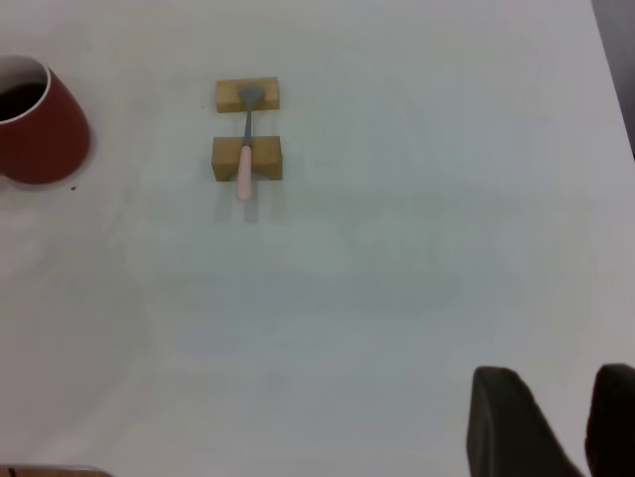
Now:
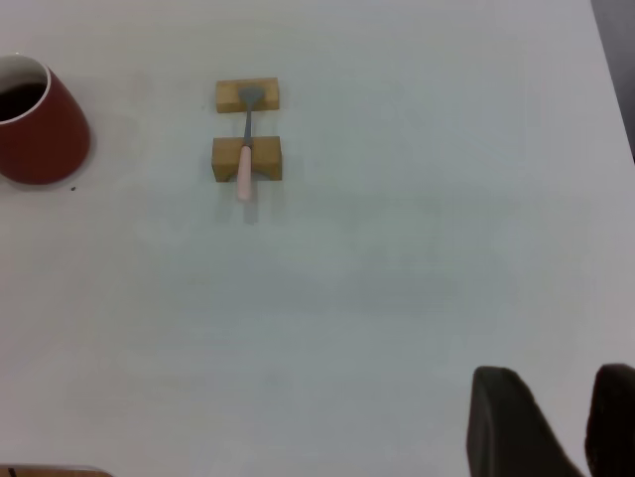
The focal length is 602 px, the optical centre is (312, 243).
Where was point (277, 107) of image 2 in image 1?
[277, 107]
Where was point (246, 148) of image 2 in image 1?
[246, 148]
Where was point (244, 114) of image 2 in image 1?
[244, 114]
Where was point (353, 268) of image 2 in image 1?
[353, 268]
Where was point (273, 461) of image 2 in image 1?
[273, 461]
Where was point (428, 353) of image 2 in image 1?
[428, 352]
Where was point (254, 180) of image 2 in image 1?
[254, 179]
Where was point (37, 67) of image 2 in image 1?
[37, 67]
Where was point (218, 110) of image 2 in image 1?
[218, 110]
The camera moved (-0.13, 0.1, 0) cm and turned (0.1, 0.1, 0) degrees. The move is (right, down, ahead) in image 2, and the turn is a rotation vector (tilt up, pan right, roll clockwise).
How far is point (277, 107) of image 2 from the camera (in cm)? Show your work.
In image 1: (277, 107)
Lens distortion: small
Without the rotation = (277, 107) rotated by (-0.1, -0.1, 0) degrees = (276, 108)
Parallax in x = 276 − 277 = -1 px, too small to triangulate
Depth by eye ≈ 60.1 cm
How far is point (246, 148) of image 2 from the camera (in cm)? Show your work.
In image 1: (246, 148)
Lens distortion: small
Without the rotation = (246, 148) rotated by (-0.1, -0.1, 0) degrees = (245, 149)
Parallax in x = 245 − 246 = -1 px, too small to triangulate
Depth by eye ≈ 53.8 cm
